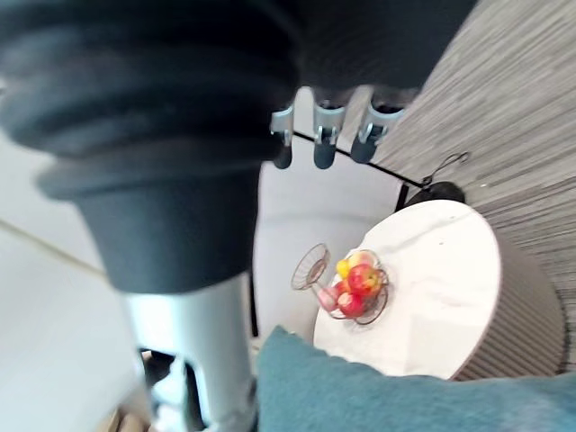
From where the camera stands, is the surface at column 82, row 379 or the surface at column 231, row 396 closer? Reply in plain English. Answer: Of the surface at column 82, row 379 and the surface at column 231, row 396, the one in front from the camera's view is the surface at column 231, row 396.
Which has the larger distance to the camera, the surface at column 511, row 54 or the surface at column 142, row 258? Reply in plain English. Answer: For the surface at column 511, row 54 versus the surface at column 142, row 258, the deeper object is the surface at column 511, row 54.
Give the depth of the surface at column 487, row 172 relative to the camera. Answer in mm. Reply in plain English. Answer: Seen from the camera, the surface at column 487, row 172 lies at a depth of 946 millimeters.
Hey, which is nearer the camera, the surface at column 94, row 367 or the surface at column 272, row 223? Reply in plain English. Answer: Between the surface at column 94, row 367 and the surface at column 272, row 223, the one more in the foreground is the surface at column 94, row 367.
In three-dimensional space, how far apart are the surface at column 142, row 258 and the surface at column 511, row 54 (mm)? Reply in plain English. Answer: The real-world distance between the surface at column 142, row 258 and the surface at column 511, row 54 is approximately 1603 millimeters.
Taking depth into account, what's the distance between the surface at column 94, row 367 and the surface at column 272, row 223 (mm)? Reply in plain English. Answer: The surface at column 94, row 367 and the surface at column 272, row 223 are 689 millimeters apart.
Using depth, how far is the surface at column 231, row 396 from the surface at column 82, row 379 (mm)? Reply in plain English. Answer: From the surface at column 231, row 396 to the surface at column 82, row 379 it is 885 millimeters.
